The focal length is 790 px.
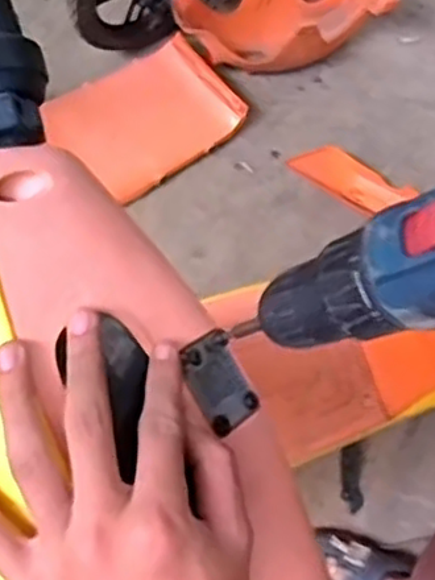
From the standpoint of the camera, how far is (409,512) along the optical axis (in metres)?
1.283

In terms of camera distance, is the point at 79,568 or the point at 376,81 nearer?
the point at 79,568

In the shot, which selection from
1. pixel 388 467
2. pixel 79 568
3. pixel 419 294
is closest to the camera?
pixel 419 294

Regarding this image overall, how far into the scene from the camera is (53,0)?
1715mm

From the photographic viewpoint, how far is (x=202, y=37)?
61.28 inches

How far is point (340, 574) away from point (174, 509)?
0.952 meters

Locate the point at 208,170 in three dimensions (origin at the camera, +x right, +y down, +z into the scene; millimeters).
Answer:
(-17, -240, 1566)

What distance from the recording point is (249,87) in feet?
5.297

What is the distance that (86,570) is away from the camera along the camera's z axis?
32.2 cm

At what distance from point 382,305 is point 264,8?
148.5 cm

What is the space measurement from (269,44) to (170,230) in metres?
0.511

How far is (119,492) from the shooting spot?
0.329 metres

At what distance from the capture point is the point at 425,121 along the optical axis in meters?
1.606

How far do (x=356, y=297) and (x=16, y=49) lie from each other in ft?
0.698

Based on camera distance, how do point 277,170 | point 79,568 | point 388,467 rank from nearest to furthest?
point 79,568 → point 388,467 → point 277,170

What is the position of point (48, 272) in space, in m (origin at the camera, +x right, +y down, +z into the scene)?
(-0.077, -0.009, 0.366)

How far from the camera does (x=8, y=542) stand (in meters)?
0.341

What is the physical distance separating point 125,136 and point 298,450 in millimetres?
766

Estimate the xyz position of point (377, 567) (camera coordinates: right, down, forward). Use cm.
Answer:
(23.5, 40.3, 118.2)

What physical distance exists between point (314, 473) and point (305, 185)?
540 mm

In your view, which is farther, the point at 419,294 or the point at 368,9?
the point at 368,9

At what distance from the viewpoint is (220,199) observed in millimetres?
1534

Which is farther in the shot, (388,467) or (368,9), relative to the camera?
(368,9)
